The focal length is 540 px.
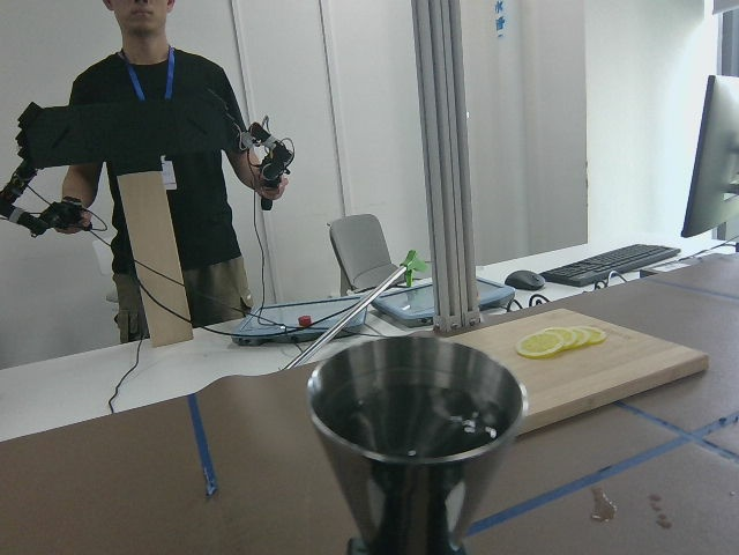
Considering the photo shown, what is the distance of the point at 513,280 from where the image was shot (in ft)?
4.535

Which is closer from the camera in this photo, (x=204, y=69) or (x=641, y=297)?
(x=641, y=297)

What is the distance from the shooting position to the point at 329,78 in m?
2.574

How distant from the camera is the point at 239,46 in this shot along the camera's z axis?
238.9 cm

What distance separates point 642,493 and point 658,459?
52 millimetres

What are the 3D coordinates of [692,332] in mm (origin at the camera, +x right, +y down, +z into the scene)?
(426, 68, 709)

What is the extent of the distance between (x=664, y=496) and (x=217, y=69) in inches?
66.81

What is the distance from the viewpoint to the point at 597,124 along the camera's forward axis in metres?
2.426

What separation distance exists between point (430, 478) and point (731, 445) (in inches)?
16.58

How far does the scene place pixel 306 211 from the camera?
264.4 centimetres

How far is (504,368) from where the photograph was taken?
20.3 centimetres

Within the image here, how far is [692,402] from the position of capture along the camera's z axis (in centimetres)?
53.5

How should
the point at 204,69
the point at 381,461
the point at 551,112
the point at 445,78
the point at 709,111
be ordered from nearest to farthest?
the point at 381,461 → the point at 445,78 → the point at 709,111 → the point at 204,69 → the point at 551,112

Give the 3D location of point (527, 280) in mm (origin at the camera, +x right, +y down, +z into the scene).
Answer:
(398, -1, 1361)

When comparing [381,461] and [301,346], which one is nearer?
[381,461]

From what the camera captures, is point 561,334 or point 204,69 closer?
point 561,334

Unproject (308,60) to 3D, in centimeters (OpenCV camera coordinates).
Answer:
(-28.6, -103.2, 252.3)

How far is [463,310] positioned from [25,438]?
58.5cm

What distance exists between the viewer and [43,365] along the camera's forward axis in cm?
118.9

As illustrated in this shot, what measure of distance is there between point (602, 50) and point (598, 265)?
4.606ft

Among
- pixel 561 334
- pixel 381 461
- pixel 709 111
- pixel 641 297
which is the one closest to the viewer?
pixel 381 461

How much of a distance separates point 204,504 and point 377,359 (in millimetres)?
321

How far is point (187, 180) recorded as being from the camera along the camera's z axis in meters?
1.610
